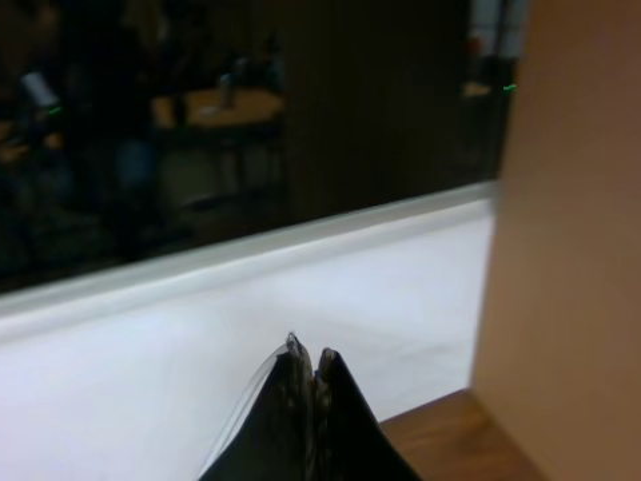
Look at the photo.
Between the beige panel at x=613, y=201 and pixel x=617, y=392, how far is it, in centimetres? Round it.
23
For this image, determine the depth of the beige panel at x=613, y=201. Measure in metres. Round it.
0.46
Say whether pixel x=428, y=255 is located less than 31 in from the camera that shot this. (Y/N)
Y.
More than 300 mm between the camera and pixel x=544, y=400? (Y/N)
Y.
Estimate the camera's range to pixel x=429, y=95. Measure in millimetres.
789
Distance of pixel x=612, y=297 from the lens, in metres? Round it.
0.49
